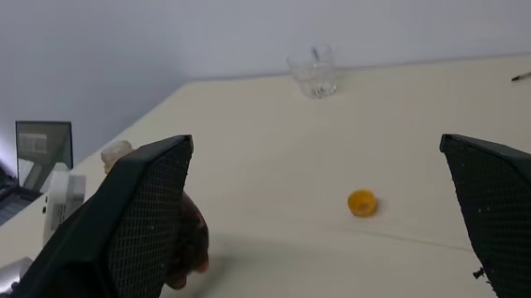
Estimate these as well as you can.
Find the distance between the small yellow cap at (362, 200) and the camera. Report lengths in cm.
40.2cm
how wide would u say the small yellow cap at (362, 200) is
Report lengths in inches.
1.2in
